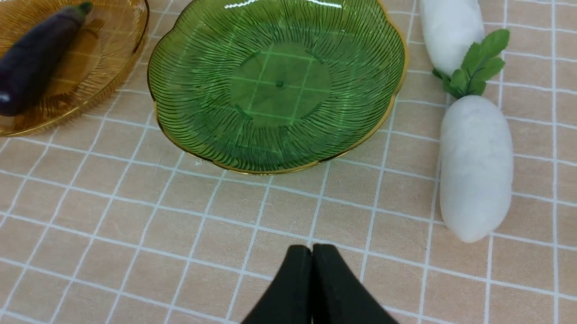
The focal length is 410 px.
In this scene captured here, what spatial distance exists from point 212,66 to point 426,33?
21.6cm

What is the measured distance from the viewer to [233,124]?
39.5cm

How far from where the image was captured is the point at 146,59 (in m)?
0.441

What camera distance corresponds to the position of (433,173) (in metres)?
0.377

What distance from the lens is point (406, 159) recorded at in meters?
0.382

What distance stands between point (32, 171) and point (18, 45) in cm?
12.6

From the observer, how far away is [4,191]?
0.392 m

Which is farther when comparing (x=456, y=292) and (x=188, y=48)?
(x=188, y=48)

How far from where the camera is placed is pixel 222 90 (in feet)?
1.349

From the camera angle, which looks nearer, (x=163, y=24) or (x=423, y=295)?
(x=423, y=295)

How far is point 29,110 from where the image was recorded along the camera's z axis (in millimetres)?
406

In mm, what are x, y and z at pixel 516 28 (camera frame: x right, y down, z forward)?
(230, -149, 432)

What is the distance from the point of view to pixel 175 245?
1.186 ft

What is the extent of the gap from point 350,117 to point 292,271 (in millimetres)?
286

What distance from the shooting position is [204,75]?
1.362ft

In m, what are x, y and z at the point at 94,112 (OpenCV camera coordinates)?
(-0.206, -0.058, 0.418)

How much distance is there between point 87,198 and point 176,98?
0.409 ft

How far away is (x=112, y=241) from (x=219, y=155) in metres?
0.123

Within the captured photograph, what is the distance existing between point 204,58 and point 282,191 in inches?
6.46

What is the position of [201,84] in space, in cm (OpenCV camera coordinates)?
(-9.6, -8.5, 41.1)

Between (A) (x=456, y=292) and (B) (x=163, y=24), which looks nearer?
(A) (x=456, y=292)
